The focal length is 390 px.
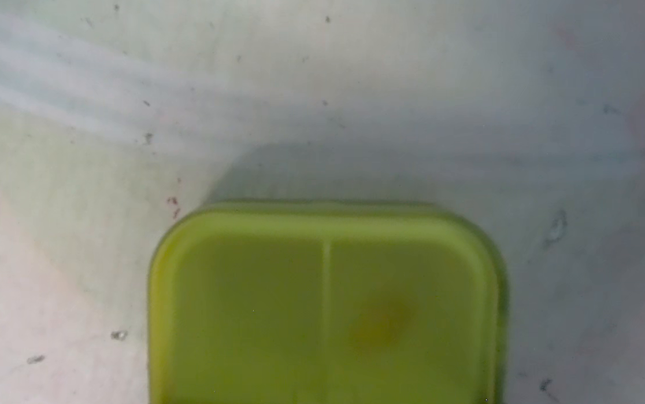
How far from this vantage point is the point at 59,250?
3.71 inches

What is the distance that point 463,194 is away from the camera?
0.304ft

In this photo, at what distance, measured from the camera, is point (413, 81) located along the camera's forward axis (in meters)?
0.089

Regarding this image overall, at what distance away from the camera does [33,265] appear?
0.095 metres

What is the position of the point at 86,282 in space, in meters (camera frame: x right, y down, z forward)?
(-0.058, 0.018, 0.095)

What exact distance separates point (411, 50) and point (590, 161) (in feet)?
0.156

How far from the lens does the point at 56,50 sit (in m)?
0.087

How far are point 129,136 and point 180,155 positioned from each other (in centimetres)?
1.3

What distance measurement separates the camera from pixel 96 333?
0.319ft

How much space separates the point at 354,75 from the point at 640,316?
0.285 ft

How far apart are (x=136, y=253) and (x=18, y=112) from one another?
1.63 inches

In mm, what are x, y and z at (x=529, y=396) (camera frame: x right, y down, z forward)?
(51, 44, 100)

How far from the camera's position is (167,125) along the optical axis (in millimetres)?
90

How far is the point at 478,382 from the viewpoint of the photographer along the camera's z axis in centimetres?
7.5

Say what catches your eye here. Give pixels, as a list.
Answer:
- closed yellow-green pillbox (326, 339)
